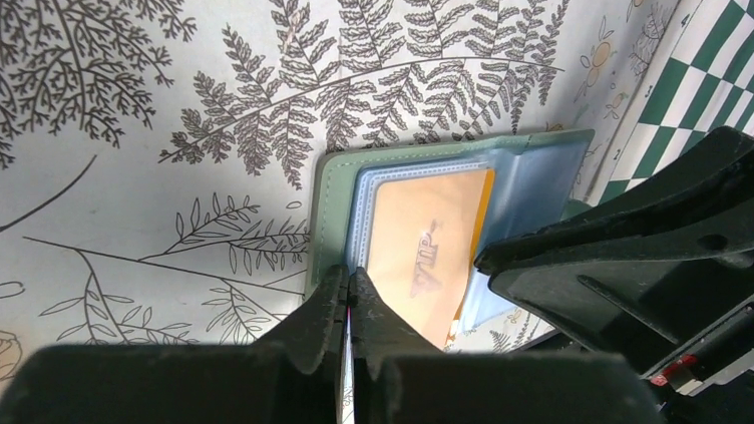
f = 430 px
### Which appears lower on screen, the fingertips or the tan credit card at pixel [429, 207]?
the fingertips

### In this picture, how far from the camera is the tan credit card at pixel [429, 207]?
15.8 centimetres

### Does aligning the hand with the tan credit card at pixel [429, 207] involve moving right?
yes

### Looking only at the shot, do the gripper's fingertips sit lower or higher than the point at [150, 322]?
higher

